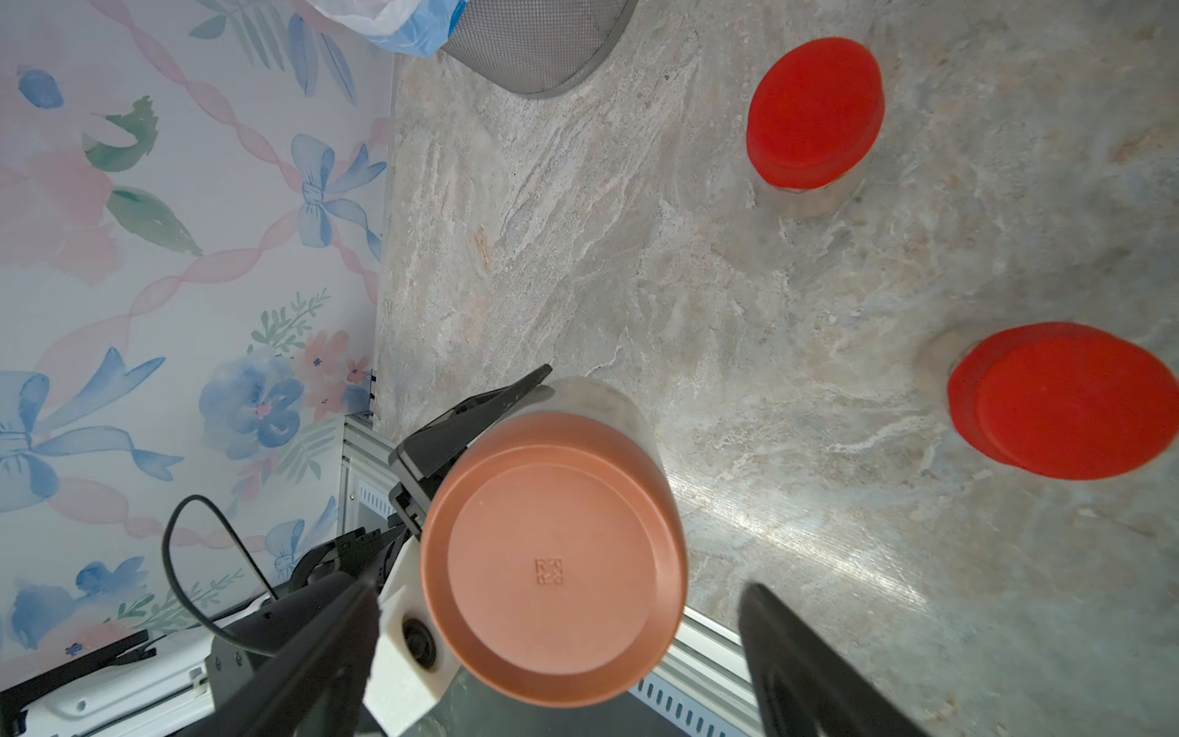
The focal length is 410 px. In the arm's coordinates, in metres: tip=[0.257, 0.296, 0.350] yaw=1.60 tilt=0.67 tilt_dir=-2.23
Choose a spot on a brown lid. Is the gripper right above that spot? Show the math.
Brown lid: at (554, 564)
Where the gripper would land: (612, 557)
Offset right in the picture ≈ -0.015 m
Offset up in the picture ≈ -0.004 m
Picture right, in the arm's axes = (cos(yaw), sin(yaw)) = (cos(1.60), sin(1.60)) = (-0.029, 1.000)
Picture up, in the arm's axes = (-sin(yaw), cos(yaw)) = (-1.000, -0.029)
Move = offset right · picture right + offset up · picture up = -0.015 · (-0.029, 1.000) + (-0.004) · (-1.000, -0.029) = (0.004, -0.015) m
New position = tip + move = (0.257, 0.296) + (0.004, -0.015) = (0.261, 0.281) m
Distance to move = √(0.004² + (-0.015)²) = 0.016 m
Lined up (within 0.02 m)? 0.016 < 0.02, so yes
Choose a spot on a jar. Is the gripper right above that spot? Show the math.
Jar: at (817, 109)
Where the gripper would land: (612, 557)
Offset right in the picture ≈ 0.042 m
Offset up in the picture ≈ 0.181 m
Picture right, in the arm's axes = (cos(yaw), sin(yaw)) = (cos(1.60), sin(1.60)) = (-0.029, 1.000)
Picture up, in the arm's axes = (-sin(yaw), cos(yaw)) = (-1.000, -0.029)
Move = offset right · picture right + offset up · picture up = 0.042 · (-0.029, 1.000) + 0.181 · (-1.000, -0.029) = (-0.182, 0.037) m
New position = tip + move = (0.257, 0.296) + (-0.182, 0.037) = (0.075, 0.333) m
Distance to move = √((-0.182)² + 0.037²) = 0.186 m
Lined up (within 0.02 m)? 0.186 ≥ 0.02, so no
